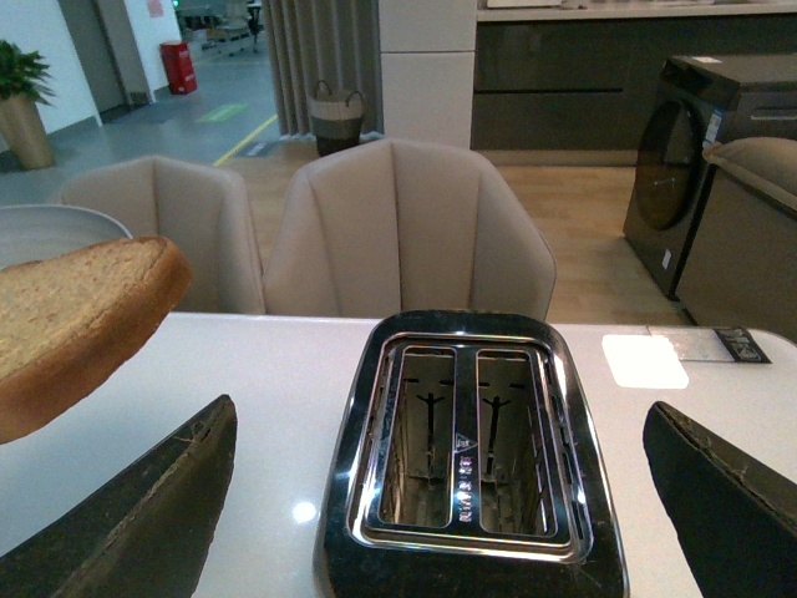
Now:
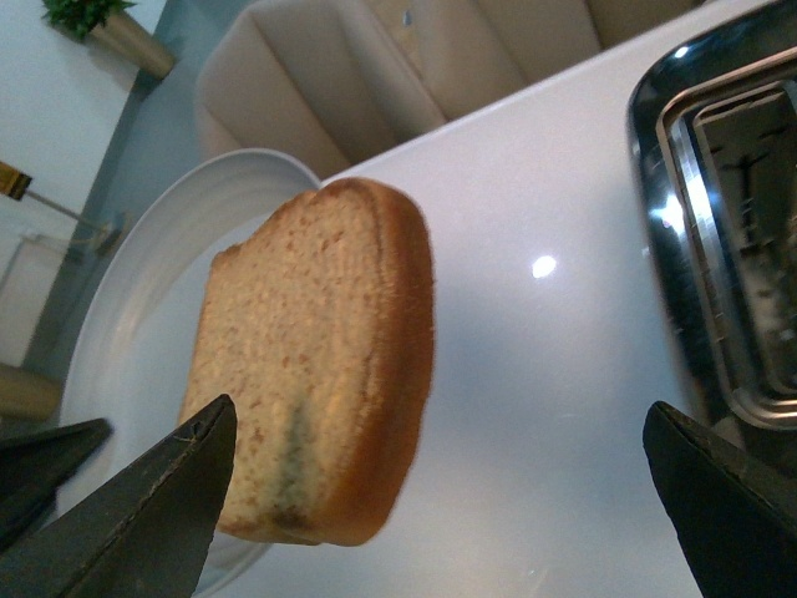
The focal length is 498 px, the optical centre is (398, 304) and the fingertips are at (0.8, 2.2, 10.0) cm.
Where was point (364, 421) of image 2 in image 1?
[76, 338]
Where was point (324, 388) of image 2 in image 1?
[57, 326]
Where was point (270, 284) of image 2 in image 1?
[54, 281]
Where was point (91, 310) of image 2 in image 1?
out of view
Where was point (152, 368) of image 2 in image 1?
out of view
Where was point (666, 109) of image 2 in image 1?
[391, 338]
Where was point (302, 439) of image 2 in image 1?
[15, 352]
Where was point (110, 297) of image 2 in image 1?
out of view
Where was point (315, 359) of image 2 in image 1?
[62, 314]
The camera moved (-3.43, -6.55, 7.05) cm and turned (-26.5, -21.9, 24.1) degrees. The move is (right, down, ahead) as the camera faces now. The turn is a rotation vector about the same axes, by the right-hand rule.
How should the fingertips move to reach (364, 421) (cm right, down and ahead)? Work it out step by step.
Same point in image 1: (76, 338)
Lens distortion: small
Without the rotation = (76, 338) rotated by (26.5, 21.9, -24.1) degrees = (285, 195)
Shift in y = 195 - 421 = -226 px
Pixels from centre = 195 - 304 = -109 px
Depth = (focal length · move down - pixels from centre · move ahead) / shift = (498 · (-6.55) - (-109) · 7.05) / (-226) = (-3261.9 - (-768.45)) / (-226) = -2493.45 / (-226) = 11.0 cm
Right of the camera = (x - centre x) · depth / focal length = (364 - 398) · 11.0 / 498 = -0.8 cm
Down from the camera = (y - centre y) · depth / focal length = (421 - 304) · 11.0 / 498 = 2.6 cm
Offset = (right, down, depth) - fingertips = (-0.8, 2.6, 11.0) - (0.8, 2.2, 10.0) = (-1.6, 0.4, 1.0) cm
Would the fingertips close on that exact spot? maybe
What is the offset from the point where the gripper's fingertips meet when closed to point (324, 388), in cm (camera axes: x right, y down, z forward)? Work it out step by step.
Same point in image 1: (57, 326)
Lens distortion: small
Without the rotation = (57, 326) rotated by (26.5, 21.9, -24.1) degrees = (267, 192)
Shift in y = 192 - 388 = -196 px
Pixels from centre = 192 - 304 = -112 px
Depth = (focal length · move down - pixels from centre · move ahead) / shift = (498 · (-6.55) - (-112) · 7.05) / (-196) = (-3261.9 - (-789.6)) / (-196) = -2472.3 / (-196) = 12.6 cm
Right of the camera = (x - centre x) · depth / focal length = (324 - 398) · 12.6 / 498 = -1.9 cm
Down from the camera = (y - centre y) · depth / focal length = (388 - 304) · 12.6 / 498 = 2.1 cm
Offset = (right, down, depth) - fingertips = (-1.9, 2.1, 12.6) - (0.8, 2.2, 10.0) = (-2.7, -0.1, 2.6) cm
Would the fingertips close on that exact spot? no
